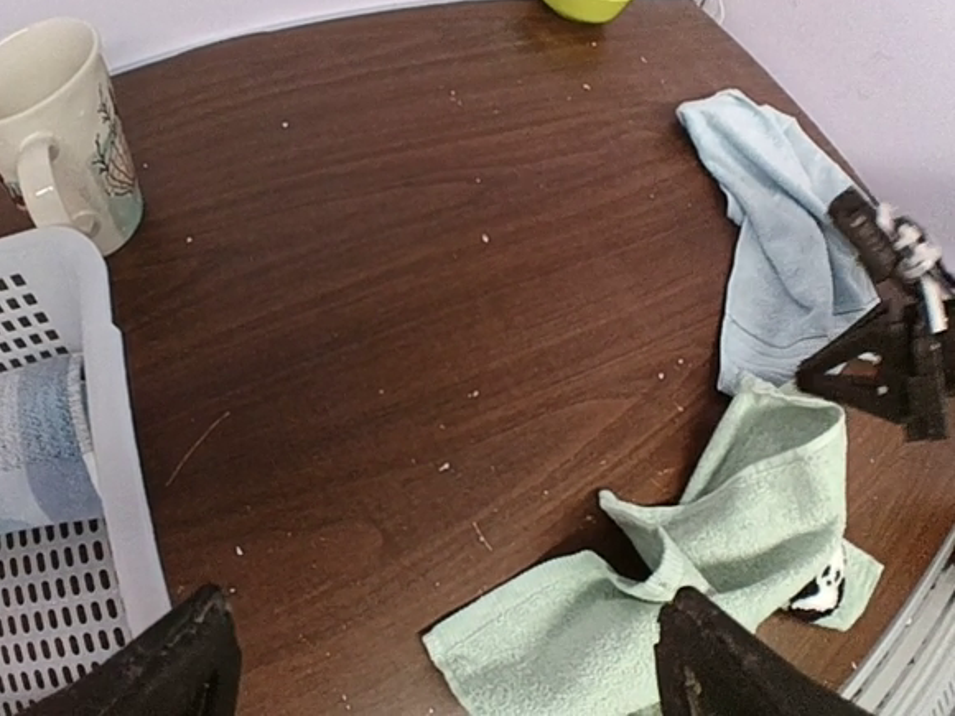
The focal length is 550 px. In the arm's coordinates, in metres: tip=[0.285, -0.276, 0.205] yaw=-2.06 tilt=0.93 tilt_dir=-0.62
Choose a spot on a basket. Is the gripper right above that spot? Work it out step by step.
Basket: at (17, 613)
Spot straight below the gripper: (380, 615)
Error right in the image: about -0.203 m
Error up in the image: about -0.030 m
Image right, in the arm's axes = (cos(yaw), sin(yaw)) = (cos(-2.06), sin(-2.06)) = (-0.470, -0.883)
Image up, in the arm's axes = (-sin(yaw), cos(yaw)) = (0.883, -0.470)
Move = error right * image right + error up * image up = -0.203 * (-0.470, -0.883) + (-0.030) * (0.883, -0.470) = (0.069, 0.193) m
Goal = tip + move = (0.285, -0.276) + (0.069, 0.193) = (0.354, -0.083) m
Distance to move = sqrt(0.069^2 + 0.193^2) = 0.205 m
Lined up (within 0.02 m)? 0.205 >= 0.02, so no
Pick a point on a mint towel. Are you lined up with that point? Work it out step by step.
Mint towel: at (557, 642)
Spot straight below the gripper: (380, 615)
Error right in the image: about 0.091 m
Error up in the image: about -0.016 m
Image right, in the arm's axes = (cos(yaw), sin(yaw)) = (cos(-2.06), sin(-2.06)) = (-0.470, -0.883)
Image up, in the arm's axes = (-sin(yaw), cos(yaw)) = (0.883, -0.470)
Move = error right * image right + error up * image up = 0.091 * (-0.470, -0.883) + (-0.016) * (0.883, -0.470) = (-0.057, -0.073) m
Goal = tip + move = (0.285, -0.276) + (-0.057, -0.073) = (0.228, -0.349) m
Distance to move = sqrt((-0.057)^2 + (-0.073)^2) = 0.093 m
Lined up (within 0.02 m)? 0.093 >= 0.02, so no
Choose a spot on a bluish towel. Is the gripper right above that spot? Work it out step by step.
Bluish towel: at (799, 287)
Spot straight below the gripper: (380, 615)
Error right in the image: about 0.314 m
Error up in the image: about 0.221 m
Image right, in the arm's axes = (cos(yaw), sin(yaw)) = (cos(-2.06), sin(-2.06)) = (-0.470, -0.883)
Image up, in the arm's axes = (-sin(yaw), cos(yaw)) = (0.883, -0.470)
Move = error right * image right + error up * image up = 0.314 * (-0.470, -0.883) + 0.221 * (0.883, -0.470) = (0.048, -0.381) m
Goal = tip + move = (0.285, -0.276) + (0.048, -0.381) = (0.333, -0.657) m
Distance to move = sqrt(0.048^2 + (-0.381)^2) = 0.384 m
Lined up (within 0.02 m)? 0.384 >= 0.02, so no
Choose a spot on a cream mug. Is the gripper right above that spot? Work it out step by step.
Cream mug: at (50, 147)
Spot straight below the gripper: (380, 615)
Error right in the image: about -0.187 m
Error up in the image: about 0.186 m
Image right, in the arm's axes = (cos(yaw), sin(yaw)) = (cos(-2.06), sin(-2.06)) = (-0.470, -0.883)
Image up, in the arm's axes = (-sin(yaw), cos(yaw)) = (0.883, -0.470)
Move = error right * image right + error up * image up = -0.187 * (-0.470, -0.883) + 0.186 * (0.883, -0.470) = (0.252, 0.078) m
Goal = tip + move = (0.285, -0.276) + (0.252, 0.078) = (0.537, -0.198) m
Distance to move = sqrt(0.252^2 + 0.078^2) = 0.264 m
Lined up (within 0.02 m)? 0.264 >= 0.02, so no
